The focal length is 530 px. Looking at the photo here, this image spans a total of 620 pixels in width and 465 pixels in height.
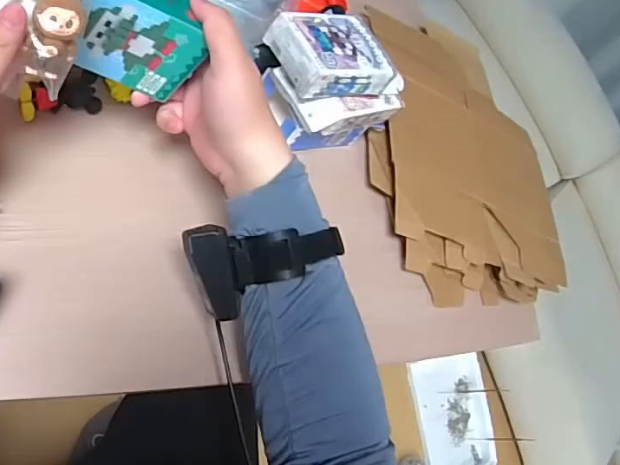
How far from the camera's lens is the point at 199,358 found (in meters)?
0.429

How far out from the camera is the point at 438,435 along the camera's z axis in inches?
63.24

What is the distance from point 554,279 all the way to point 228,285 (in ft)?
1.841

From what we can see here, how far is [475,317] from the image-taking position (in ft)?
2.287

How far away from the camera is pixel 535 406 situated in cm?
187.2

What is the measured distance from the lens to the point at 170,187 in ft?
1.561

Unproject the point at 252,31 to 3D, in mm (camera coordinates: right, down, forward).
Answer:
(-50, -225, 573)

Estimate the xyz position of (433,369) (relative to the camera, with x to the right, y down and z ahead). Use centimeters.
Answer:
(42.2, 41.5, 167.6)

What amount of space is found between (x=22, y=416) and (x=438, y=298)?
2.998 feet

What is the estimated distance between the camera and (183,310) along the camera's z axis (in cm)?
43.6

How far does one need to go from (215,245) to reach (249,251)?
0.084 feet

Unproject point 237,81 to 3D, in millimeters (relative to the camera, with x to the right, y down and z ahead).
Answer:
(-45, -105, 363)

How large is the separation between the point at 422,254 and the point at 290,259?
26.9 centimetres

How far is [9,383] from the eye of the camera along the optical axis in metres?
0.333

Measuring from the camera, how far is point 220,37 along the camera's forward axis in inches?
14.11

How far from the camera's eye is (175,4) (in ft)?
1.174
